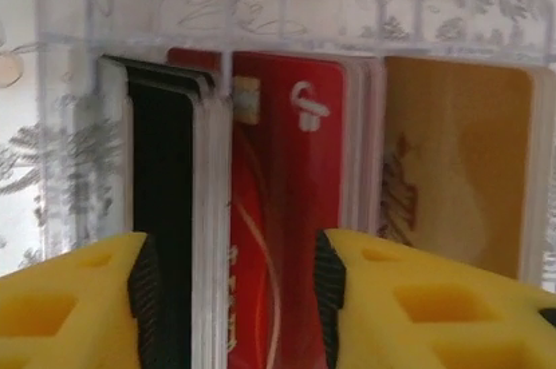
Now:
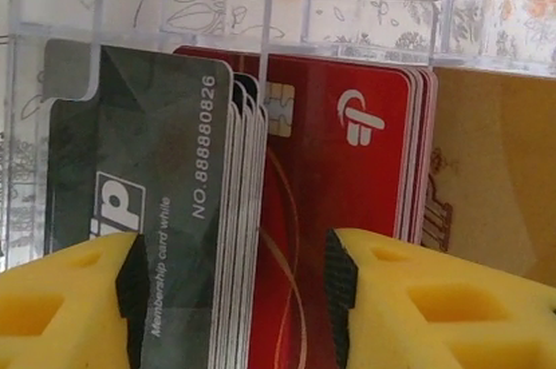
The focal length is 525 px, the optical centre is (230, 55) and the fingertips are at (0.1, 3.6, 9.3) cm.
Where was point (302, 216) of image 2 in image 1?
[270, 195]
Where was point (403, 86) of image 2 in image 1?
[340, 76]
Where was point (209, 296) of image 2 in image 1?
[189, 270]
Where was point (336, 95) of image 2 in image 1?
[290, 86]
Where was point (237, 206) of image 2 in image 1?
[206, 186]
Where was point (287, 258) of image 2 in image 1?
[256, 231]
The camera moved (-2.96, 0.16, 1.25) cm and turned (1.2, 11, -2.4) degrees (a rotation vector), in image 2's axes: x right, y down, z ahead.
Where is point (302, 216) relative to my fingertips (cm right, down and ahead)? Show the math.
Same point in image 1: (270, 195)
Lens distortion: small
With the camera's turn undone = (270, 195) rotated by (-1.2, -11, 2.4) degrees = (163, 207)
Disparity in x = 163 − 302 = -139 px
Pixels from centre = 163 − 230 = -67 px
Depth = (focal length × move right − pixels from centre × move ahead) / disparity = (525 × (-2.96) − (-67) × 1.25) / (-139) = (-1554 − (-83.75)) / (-139) = -1470.25 / (-139) = 10.6 cm
Right of the camera = (x − centre x) × depth / focal length = (302 − 230) × 10.6 / 525 = 1.5 cm
Down from the camera = (y − centre y) × depth / focal length = (216 − 55) × 10.6 / 525 = 3.3 cm
From the fingertips = (right, down, depth) − fingertips = (1.5, 3.3, 10.6) − (0.1, 3.6, 9.3) = (1.4, -0.3, 1.3) cm
Between the fingers? maybe
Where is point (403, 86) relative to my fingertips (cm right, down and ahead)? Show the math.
Same point in image 1: (340, 76)
Lens distortion: small
With the camera's turn undone = (340, 76) rotated by (-1.2, -11, 2.4) degrees = (237, 89)
Disparity in x = 237 − 403 = -166 px
Pixels from centre = 237 − 230 = 7 px
Depth = (focal length × move right − pixels from centre × move ahead) / disparity = (525 × (-2.96) − 7 × 1.25) / (-166) = (-1554 − 8.75) / (-166) = -1562.75 / (-166) = 9.4 cm
Right of the camera = (x − centre x) × depth / focal length = (403 − 230) × 9.4 / 525 = 3.1 cm
Down from the camera = (y − centre y) × depth / focal length = (86 − 55) × 9.4 / 525 = 0.6 cm
From the fingertips = (right, down, depth) − fingertips = (3.1, 0.6, 9.4) − (0.1, 3.6, 9.3) = (3.0, -3.0, 0.1) cm
Between the fingers? no
